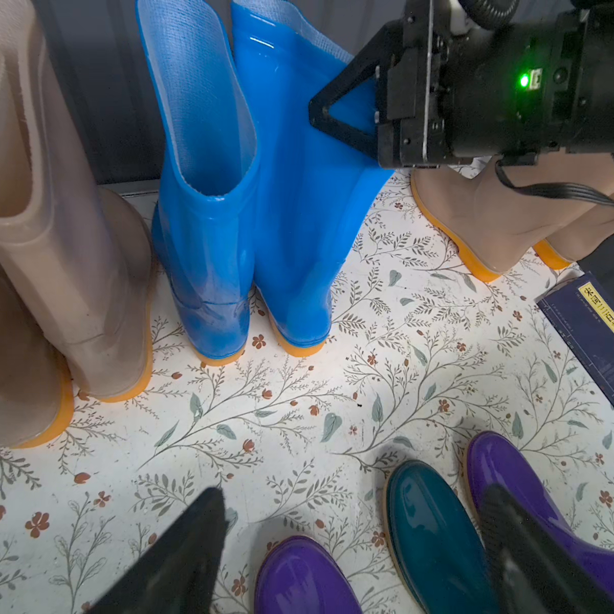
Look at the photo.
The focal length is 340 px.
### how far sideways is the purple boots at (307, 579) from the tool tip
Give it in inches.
1.4 inches left

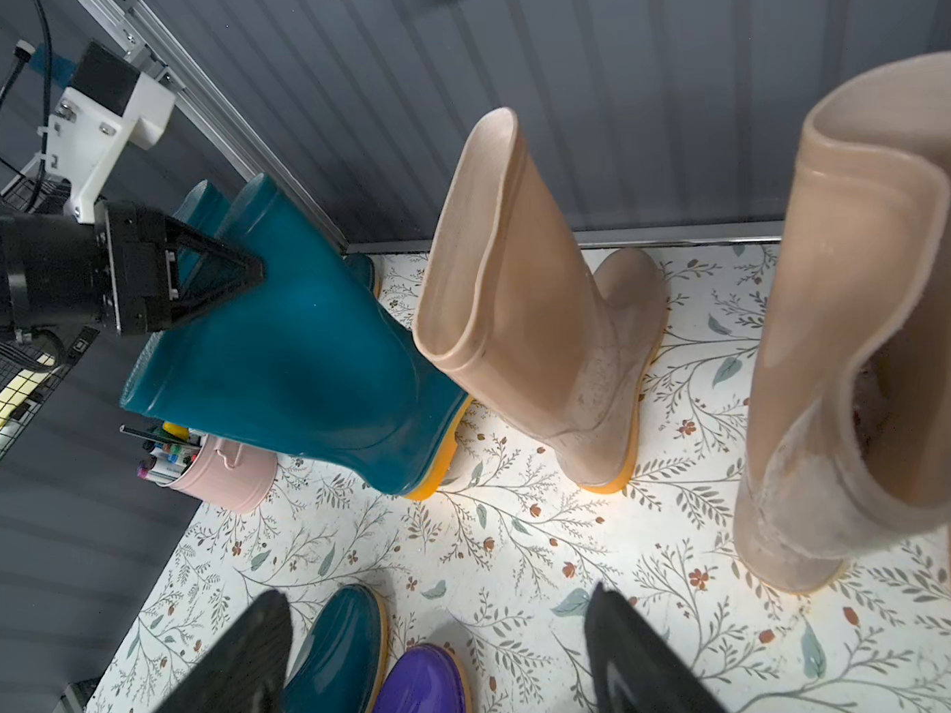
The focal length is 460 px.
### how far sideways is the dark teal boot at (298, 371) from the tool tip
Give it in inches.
4.6 inches left

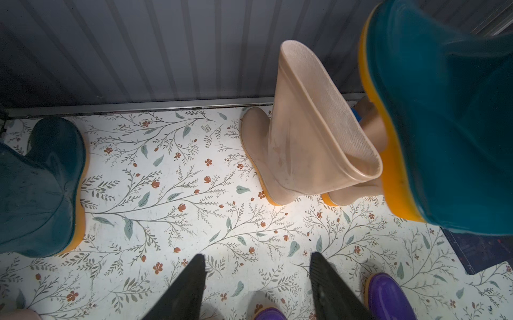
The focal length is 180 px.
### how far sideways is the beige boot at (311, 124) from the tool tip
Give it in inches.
2.3 inches right

